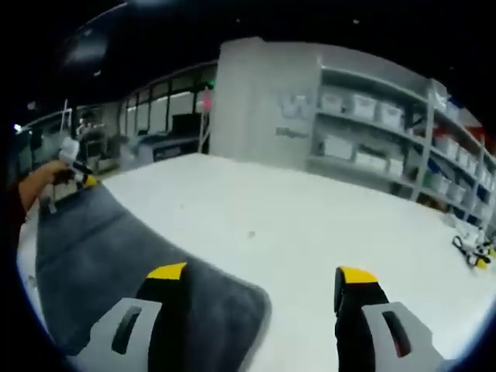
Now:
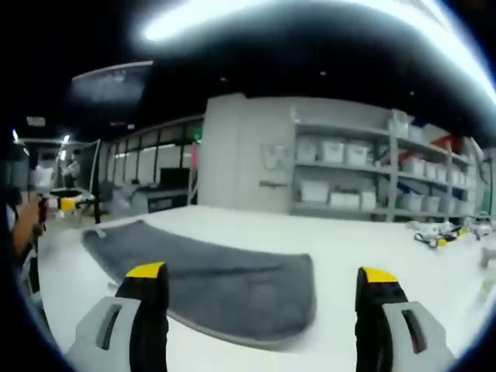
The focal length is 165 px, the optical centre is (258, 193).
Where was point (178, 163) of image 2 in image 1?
[191, 109]
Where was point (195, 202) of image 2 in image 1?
[206, 149]
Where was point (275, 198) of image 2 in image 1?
[293, 149]
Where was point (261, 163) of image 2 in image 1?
[280, 110]
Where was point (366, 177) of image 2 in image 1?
[396, 143]
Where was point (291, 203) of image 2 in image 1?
[311, 156]
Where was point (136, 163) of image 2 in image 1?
[147, 114]
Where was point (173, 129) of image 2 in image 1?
[184, 78]
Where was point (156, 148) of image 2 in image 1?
[168, 97]
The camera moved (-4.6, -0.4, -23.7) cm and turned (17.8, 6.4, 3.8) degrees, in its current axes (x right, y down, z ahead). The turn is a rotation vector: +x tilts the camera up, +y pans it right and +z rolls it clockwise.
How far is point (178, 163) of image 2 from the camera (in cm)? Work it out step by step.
In image 1: (191, 109)
Lens distortion: too large to triangulate
Depth: about 364.8 cm
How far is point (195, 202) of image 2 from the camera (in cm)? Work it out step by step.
In image 1: (206, 149)
Lens distortion: small
With the camera's turn undone = (206, 149) rotated by (-17.8, -6.4, -3.8) degrees = (186, 205)
Disparity in x = 186 - 195 = -9 px, too small to triangulate
Depth: about 286.9 cm
